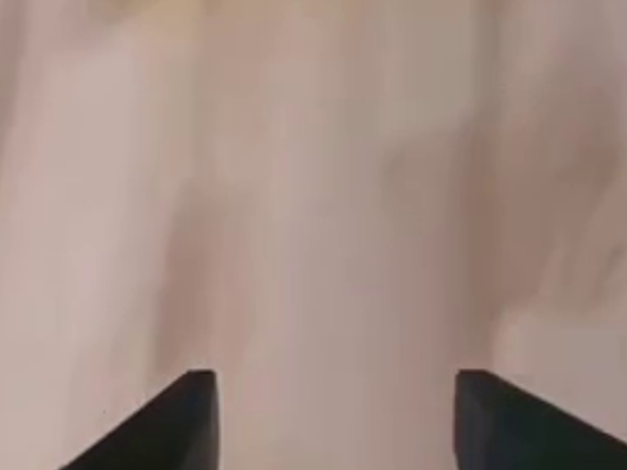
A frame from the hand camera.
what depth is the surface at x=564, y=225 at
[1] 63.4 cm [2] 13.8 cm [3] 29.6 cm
[3]
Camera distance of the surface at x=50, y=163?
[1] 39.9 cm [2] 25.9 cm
[1]
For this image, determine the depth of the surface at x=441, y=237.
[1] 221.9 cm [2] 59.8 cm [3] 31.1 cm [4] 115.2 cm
[3]
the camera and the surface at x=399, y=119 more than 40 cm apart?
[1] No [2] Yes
[1]
